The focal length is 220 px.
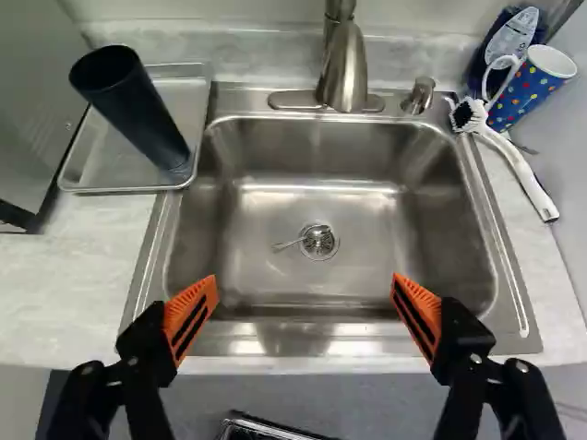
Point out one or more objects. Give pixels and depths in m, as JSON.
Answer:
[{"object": "tray", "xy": [95, 152], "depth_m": 0.441}, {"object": "dark cup", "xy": [137, 112], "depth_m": 0.303}, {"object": "sink", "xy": [247, 215], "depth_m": 0.600}]

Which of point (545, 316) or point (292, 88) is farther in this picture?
point (292, 88)

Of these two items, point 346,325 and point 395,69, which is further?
point 395,69

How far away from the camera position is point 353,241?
584 mm

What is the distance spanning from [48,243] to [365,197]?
2.223 ft

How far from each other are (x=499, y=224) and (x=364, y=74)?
0.36m

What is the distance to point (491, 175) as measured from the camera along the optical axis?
425 millimetres

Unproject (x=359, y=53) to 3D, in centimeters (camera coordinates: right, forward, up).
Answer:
(7.3, 24.8, 18.4)

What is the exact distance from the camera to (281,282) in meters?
0.53

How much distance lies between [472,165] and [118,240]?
26.37 inches

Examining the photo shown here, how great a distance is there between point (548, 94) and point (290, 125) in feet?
1.57

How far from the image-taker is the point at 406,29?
0.46 meters

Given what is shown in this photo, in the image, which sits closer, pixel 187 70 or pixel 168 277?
pixel 168 277

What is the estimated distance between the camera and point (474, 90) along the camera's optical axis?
48.0 centimetres

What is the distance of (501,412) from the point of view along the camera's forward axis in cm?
9.2

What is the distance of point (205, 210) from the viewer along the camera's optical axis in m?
0.47

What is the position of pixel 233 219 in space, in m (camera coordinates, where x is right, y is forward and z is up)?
(-0.155, 0.583, 0.002)

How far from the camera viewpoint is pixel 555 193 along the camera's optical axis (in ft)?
1.35
